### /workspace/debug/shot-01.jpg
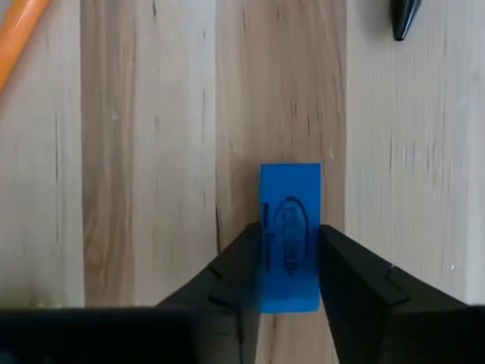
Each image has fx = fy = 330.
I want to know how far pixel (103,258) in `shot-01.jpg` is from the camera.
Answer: 0.104 m
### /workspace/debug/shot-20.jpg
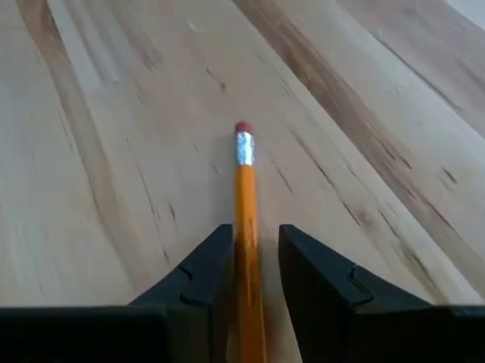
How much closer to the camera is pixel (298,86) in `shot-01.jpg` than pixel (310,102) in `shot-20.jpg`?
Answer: 0.021 m
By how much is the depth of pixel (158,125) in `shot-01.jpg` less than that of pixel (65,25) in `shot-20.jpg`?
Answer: 0.041 m
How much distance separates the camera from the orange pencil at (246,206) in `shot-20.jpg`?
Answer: 0.101 m
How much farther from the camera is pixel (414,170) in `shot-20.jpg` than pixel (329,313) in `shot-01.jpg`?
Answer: 0.020 m
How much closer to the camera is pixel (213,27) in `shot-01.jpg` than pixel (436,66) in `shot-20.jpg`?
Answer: 0.027 m
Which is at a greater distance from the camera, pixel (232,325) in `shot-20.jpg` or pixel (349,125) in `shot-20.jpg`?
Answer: pixel (349,125) in `shot-20.jpg`
